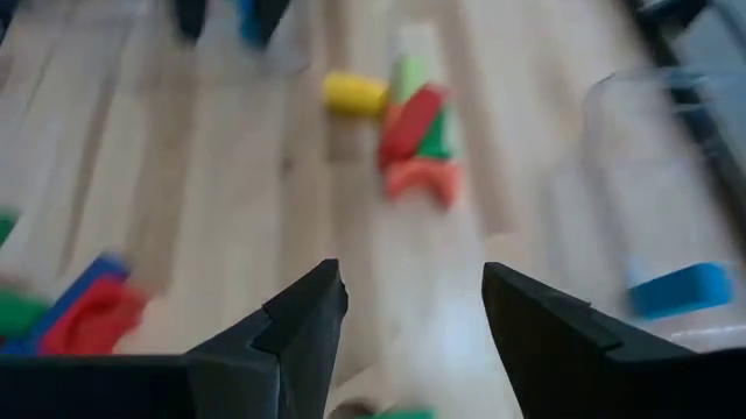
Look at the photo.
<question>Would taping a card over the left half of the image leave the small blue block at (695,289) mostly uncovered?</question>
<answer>yes</answer>
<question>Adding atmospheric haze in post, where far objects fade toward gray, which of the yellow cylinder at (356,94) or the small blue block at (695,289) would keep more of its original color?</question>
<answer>the small blue block</answer>
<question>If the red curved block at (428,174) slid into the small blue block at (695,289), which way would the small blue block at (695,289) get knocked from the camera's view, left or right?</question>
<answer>right</answer>
